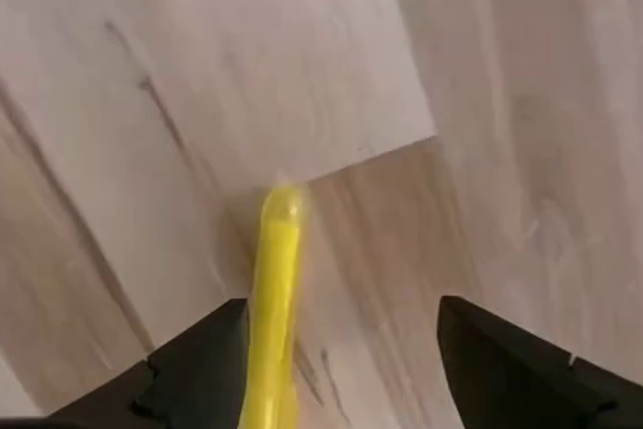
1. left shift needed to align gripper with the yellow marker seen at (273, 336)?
yes
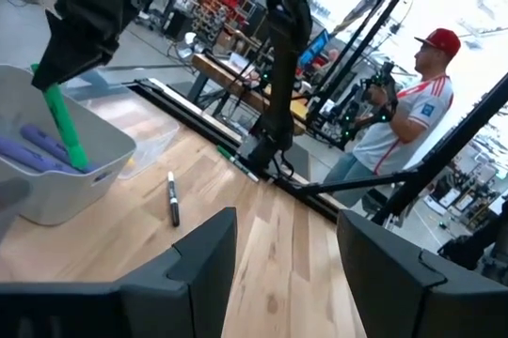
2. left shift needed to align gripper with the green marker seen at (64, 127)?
yes
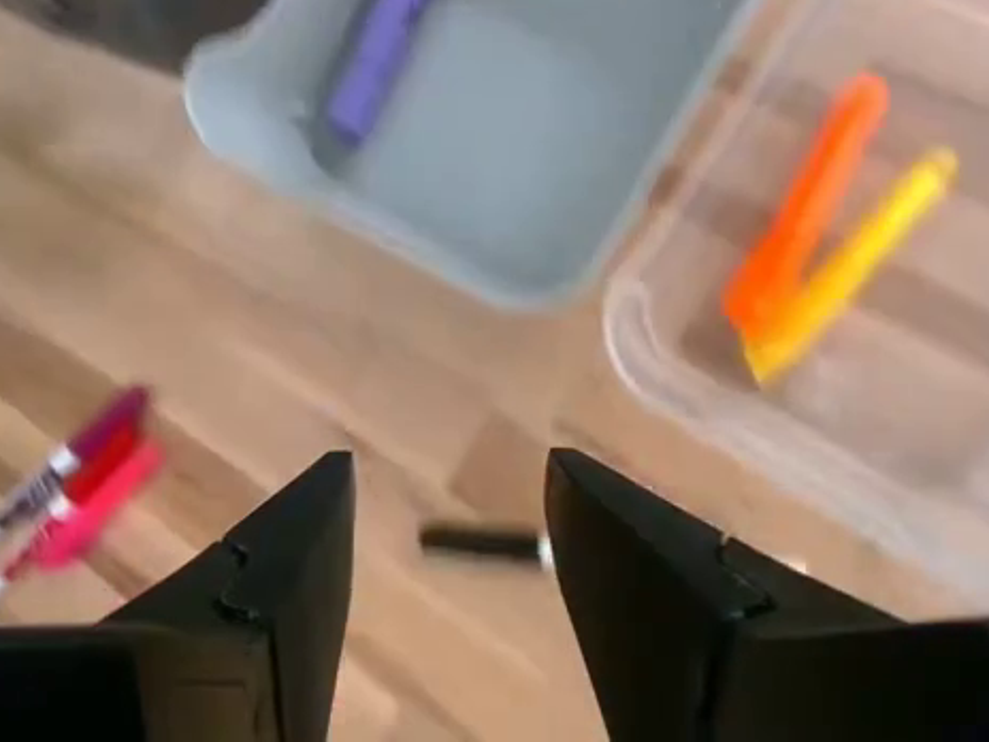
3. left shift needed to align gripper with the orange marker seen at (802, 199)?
no
